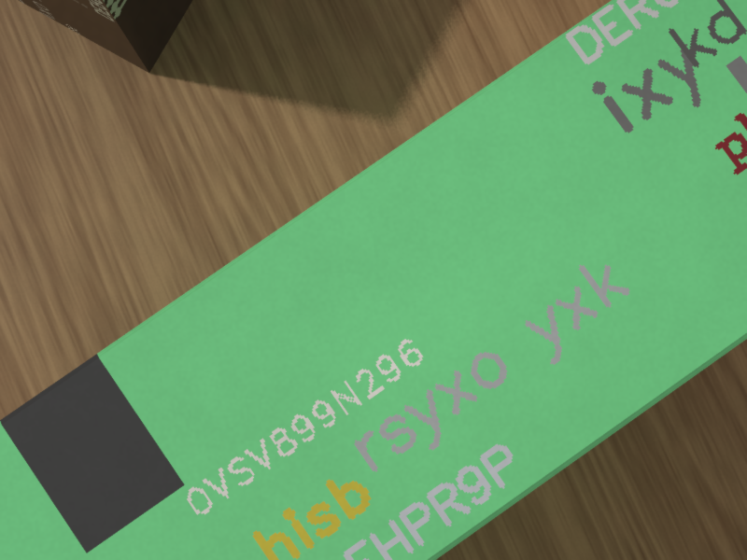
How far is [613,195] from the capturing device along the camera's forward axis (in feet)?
0.67

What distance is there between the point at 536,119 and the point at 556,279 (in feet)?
0.08

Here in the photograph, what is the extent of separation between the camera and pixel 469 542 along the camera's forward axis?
478 mm

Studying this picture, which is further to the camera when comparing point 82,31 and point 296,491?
point 82,31

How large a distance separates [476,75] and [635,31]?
29.4 centimetres

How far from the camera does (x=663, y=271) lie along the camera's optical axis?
20.2 cm

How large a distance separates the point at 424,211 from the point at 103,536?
0.07 m

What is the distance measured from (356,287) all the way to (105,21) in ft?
0.89

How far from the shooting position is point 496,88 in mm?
205

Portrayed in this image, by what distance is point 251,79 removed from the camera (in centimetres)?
49.7

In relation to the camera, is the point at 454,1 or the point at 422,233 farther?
the point at 454,1

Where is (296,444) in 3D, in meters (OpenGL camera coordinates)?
(-0.011, -0.024, -0.199)

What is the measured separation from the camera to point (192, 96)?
497mm

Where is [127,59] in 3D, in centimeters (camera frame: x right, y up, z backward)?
(-8.9, 8.0, -49.4)

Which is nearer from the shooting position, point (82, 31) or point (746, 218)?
point (746, 218)

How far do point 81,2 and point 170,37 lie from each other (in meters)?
0.07

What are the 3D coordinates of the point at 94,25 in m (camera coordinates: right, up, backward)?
(-0.095, 0.087, -0.464)

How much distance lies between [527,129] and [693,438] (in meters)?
0.30

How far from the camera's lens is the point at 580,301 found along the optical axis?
20.1 centimetres

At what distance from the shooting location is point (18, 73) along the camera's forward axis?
1.635ft

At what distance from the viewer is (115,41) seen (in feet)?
1.55
